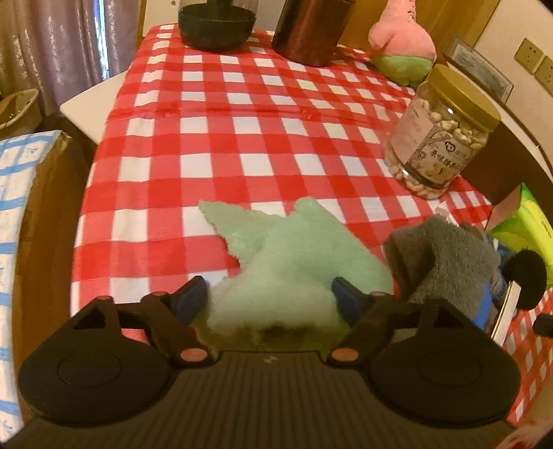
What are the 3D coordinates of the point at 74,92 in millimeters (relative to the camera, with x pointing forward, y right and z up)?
(1065, -1167, 756)

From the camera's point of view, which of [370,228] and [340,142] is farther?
[340,142]

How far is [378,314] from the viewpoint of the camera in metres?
0.079

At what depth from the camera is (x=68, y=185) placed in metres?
0.639

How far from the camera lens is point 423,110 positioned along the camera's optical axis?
213 millimetres

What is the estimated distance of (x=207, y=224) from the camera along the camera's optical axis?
0.189 metres

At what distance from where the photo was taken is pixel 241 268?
0.175m

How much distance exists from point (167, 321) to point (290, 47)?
43.3 cm

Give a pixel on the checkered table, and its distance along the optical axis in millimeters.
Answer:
[214,145], 232 millimeters

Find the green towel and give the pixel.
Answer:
(294, 255)

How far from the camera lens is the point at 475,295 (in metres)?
0.130

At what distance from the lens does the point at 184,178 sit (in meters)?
0.204

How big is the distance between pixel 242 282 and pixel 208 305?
2.4 cm

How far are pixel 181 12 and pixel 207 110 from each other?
210 mm

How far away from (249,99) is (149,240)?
0.664ft

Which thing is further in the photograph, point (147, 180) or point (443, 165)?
point (443, 165)

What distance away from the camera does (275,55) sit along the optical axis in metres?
0.375

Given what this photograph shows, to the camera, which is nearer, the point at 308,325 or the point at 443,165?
the point at 308,325

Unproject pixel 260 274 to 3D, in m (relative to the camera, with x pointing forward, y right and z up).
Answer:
(0.147, -0.006, -0.032)
